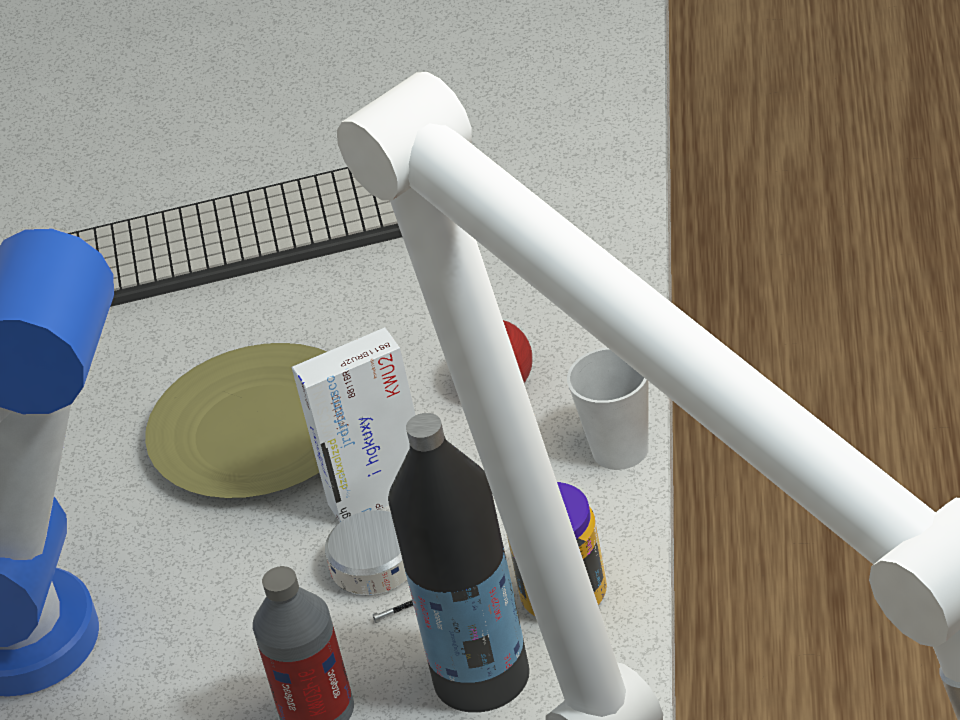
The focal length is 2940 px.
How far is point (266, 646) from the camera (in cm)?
255.4
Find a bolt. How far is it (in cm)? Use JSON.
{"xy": [391, 611], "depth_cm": 271.6}
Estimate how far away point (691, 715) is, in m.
3.46
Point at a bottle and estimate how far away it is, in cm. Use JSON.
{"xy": [457, 572], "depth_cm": 249.9}
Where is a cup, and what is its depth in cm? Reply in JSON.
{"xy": [611, 408], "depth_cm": 275.2}
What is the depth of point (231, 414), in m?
2.96
